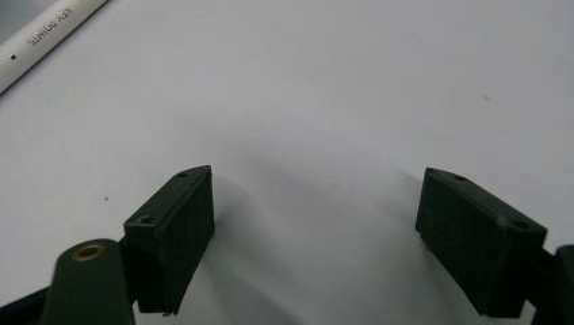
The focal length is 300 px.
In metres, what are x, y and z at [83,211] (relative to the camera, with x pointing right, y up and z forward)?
(-0.073, -0.018, 0.105)

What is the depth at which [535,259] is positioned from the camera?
0.057 m

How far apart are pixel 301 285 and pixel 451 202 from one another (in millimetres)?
51

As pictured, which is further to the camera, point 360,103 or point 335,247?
point 360,103

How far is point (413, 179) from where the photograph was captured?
0.112 meters

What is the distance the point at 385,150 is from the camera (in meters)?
0.118

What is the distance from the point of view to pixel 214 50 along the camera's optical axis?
0.486 feet

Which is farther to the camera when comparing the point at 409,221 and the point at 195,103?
the point at 195,103

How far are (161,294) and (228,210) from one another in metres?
0.047

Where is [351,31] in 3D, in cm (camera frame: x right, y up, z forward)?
(3.4, 6.9, 15.6)

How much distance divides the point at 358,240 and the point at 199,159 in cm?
6.7

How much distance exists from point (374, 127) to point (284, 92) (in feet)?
0.140

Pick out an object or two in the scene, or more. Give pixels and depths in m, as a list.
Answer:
- white marker (41,44): 0.141 m

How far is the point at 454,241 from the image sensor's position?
0.239ft

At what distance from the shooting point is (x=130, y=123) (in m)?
0.125

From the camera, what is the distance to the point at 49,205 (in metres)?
0.107

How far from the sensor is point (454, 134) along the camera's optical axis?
0.122 meters
